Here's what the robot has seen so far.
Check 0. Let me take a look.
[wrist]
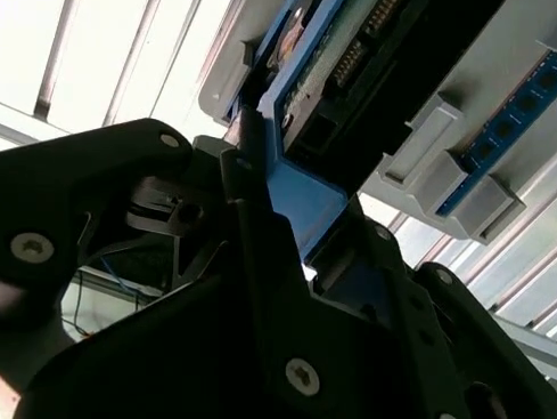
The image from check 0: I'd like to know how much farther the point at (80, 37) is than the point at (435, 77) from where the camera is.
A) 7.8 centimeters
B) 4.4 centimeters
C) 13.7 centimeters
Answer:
C
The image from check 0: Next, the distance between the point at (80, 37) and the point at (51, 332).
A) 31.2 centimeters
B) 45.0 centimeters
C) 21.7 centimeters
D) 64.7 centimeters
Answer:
C
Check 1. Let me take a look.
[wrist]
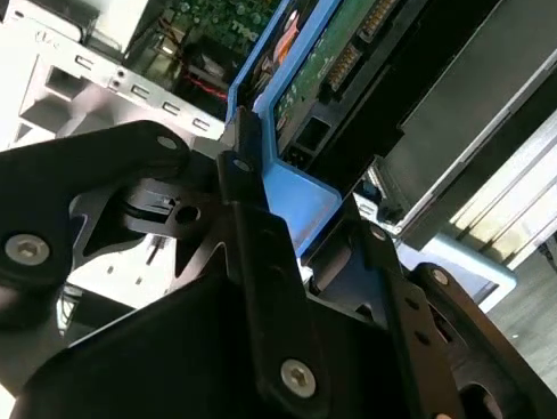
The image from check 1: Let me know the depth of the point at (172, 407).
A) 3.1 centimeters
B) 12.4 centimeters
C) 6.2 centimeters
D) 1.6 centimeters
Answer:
C
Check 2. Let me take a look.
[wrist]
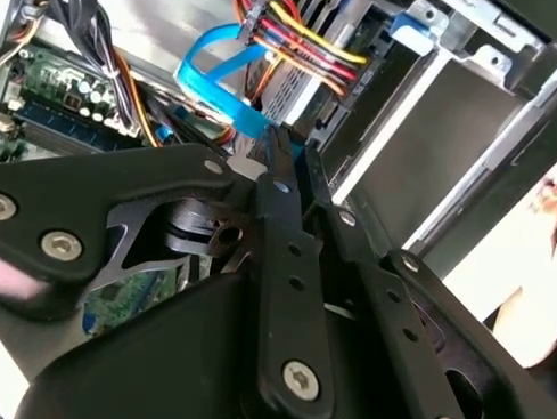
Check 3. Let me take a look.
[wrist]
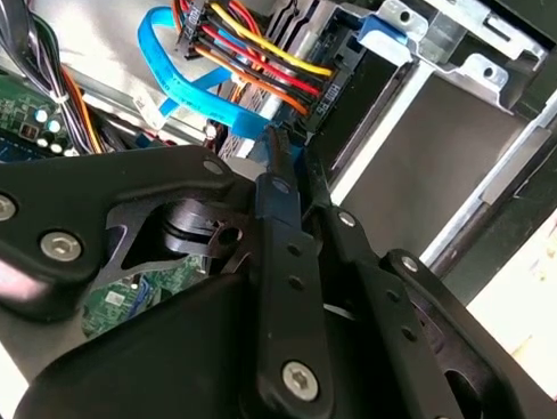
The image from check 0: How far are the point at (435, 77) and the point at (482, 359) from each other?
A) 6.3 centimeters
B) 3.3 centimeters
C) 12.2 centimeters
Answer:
A
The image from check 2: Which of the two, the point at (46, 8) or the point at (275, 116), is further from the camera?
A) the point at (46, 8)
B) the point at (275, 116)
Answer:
A
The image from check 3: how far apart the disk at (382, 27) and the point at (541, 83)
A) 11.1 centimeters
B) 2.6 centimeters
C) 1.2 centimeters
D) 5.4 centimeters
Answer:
D
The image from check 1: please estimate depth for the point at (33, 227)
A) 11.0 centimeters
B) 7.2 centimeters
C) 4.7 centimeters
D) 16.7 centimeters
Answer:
B
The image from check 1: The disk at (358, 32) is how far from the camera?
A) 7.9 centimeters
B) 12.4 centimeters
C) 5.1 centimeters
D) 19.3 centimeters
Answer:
B
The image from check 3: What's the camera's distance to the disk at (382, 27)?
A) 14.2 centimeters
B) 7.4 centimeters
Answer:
A
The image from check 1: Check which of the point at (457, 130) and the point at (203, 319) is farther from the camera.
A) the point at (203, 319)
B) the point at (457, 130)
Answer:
B
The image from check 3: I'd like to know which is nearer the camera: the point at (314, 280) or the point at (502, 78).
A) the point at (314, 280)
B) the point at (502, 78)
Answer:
A
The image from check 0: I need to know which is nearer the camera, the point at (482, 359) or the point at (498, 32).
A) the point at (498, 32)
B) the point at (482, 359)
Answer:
B
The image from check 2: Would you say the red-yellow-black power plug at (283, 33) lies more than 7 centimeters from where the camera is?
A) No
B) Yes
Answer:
B
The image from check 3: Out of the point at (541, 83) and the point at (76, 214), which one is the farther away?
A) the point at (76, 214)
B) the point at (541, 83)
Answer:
B
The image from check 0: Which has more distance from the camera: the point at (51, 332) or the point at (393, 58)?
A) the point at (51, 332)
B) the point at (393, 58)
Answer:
B
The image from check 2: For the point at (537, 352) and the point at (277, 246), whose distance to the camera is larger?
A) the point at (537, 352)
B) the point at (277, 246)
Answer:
A
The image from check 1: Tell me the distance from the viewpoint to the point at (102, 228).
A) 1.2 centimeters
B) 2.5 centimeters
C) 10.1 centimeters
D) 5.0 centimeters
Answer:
C
